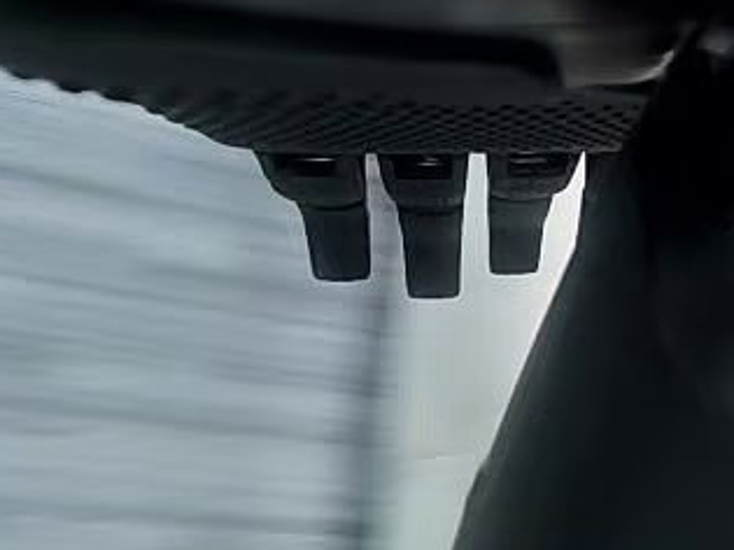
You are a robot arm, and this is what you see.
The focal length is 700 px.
Input: Estimate the distance between the camera and the spot at (x=667, y=481). Use millimetres. Return JSON.
Output: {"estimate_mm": 66}
Input: Work out whether the spot at (x=495, y=483) or the spot at (x=203, y=75) is the more distant one. Return JSON.
Output: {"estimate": "spot at (x=495, y=483)"}
Input: What is the distance between the spot at (x=203, y=75) and the spot at (x=474, y=134), measured point to point? Use millimetres. Return JSON.
Output: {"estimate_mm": 30}
Input: Between the spot at (x=394, y=50) and the spot at (x=667, y=481), how far is it? Use millimetres. Return JSON.
Output: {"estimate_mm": 48}
Input: What's the spatial distance between the spot at (x=495, y=483) and the spot at (x=318, y=234)? Use millimetres. Return JSON.
Output: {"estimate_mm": 73}
Input: From this vantage point, how far off is the spot at (x=394, y=50)? Use millimetres. Return JSON.
Output: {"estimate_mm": 62}
Input: What distance separates the spot at (x=318, y=234) from the camera? Use millimetres. Return JSON.
Output: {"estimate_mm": 149}
